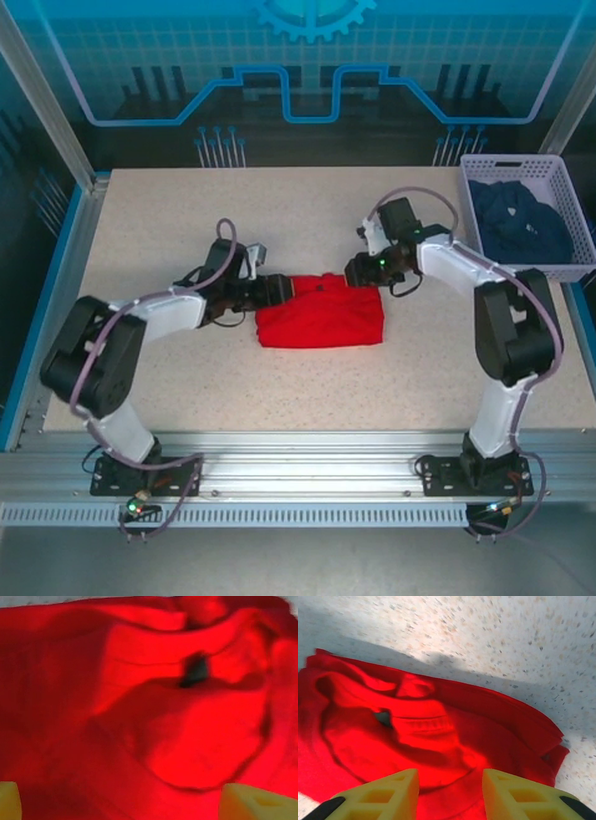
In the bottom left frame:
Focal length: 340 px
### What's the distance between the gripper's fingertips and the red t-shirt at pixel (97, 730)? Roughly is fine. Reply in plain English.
Something like 4 centimetres.

